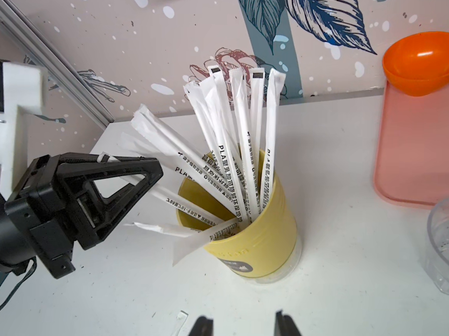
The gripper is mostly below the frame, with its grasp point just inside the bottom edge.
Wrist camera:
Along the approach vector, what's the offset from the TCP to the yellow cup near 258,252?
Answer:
5.9 inches
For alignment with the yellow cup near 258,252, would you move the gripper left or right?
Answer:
Right
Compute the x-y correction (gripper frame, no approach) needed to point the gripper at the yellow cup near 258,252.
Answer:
Right: 0.7 inches, down: 3.8 inches
